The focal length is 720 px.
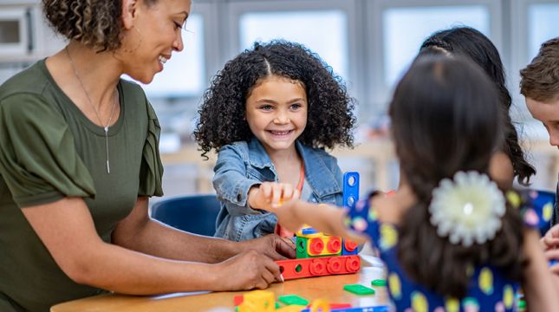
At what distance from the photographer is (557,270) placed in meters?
1.40

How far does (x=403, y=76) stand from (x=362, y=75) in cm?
468

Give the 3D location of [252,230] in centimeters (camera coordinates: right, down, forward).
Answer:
(-7, 19, 187)

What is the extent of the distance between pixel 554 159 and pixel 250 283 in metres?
3.96

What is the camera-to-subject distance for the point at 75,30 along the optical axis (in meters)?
1.43

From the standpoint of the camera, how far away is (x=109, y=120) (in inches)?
59.4

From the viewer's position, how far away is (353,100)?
88.0 inches

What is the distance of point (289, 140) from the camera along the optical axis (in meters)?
1.93

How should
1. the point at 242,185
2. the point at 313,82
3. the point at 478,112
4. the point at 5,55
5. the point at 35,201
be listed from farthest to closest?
the point at 5,55
the point at 313,82
the point at 242,185
the point at 35,201
the point at 478,112

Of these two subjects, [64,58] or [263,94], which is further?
[263,94]

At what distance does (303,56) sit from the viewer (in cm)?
203

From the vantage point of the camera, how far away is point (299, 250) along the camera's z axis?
161 cm

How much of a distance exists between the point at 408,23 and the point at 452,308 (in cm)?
475

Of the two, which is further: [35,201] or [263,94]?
[263,94]

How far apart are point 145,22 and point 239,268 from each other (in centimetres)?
53

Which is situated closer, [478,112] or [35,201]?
[478,112]

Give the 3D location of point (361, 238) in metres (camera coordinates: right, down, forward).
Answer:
(0.14, 0.14, 1.21)

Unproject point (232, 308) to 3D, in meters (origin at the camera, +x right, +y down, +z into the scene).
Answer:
(-0.09, 0.28, 1.35)

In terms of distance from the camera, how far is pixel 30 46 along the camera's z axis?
5.24 metres

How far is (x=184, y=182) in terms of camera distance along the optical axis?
5.72 m

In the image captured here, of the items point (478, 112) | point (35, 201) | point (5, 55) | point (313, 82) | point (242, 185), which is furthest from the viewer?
point (5, 55)

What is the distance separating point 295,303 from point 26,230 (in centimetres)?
57

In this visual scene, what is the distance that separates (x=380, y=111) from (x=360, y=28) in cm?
67
